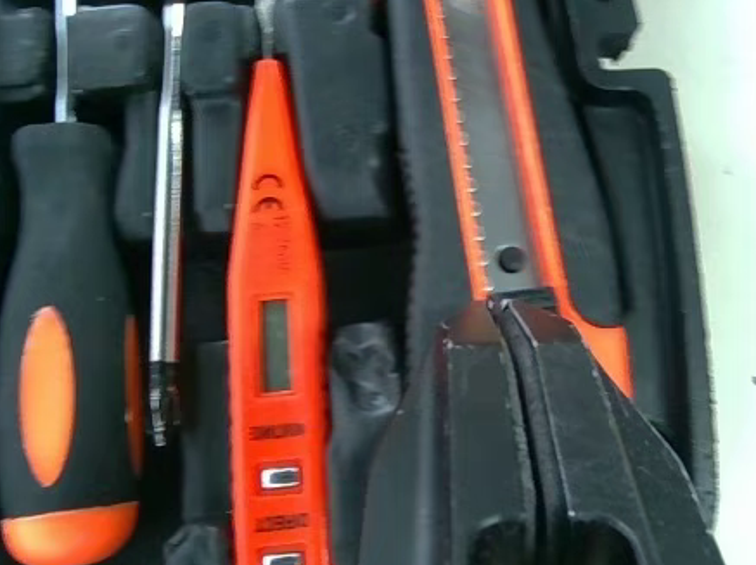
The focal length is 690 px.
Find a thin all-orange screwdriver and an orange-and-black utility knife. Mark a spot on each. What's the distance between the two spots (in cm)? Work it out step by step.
Thin all-orange screwdriver: at (281, 339), depth ~ 12.5 cm
Orange-and-black utility knife: at (467, 97), depth ~ 13.1 cm
Offset in the image plane ~ 5.7 cm
Depth offset = 13.1 - 12.5 = 0.6 cm
Distance = sqrt(offset in the image plane**2 + depth offset**2) = sqrt(5.7**2 + 0.6**2) = 5.7 cm
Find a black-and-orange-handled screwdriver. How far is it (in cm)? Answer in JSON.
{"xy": [63, 372], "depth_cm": 11.9}
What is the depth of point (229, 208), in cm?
13.5
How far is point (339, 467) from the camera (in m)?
0.120
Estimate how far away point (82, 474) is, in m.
0.116
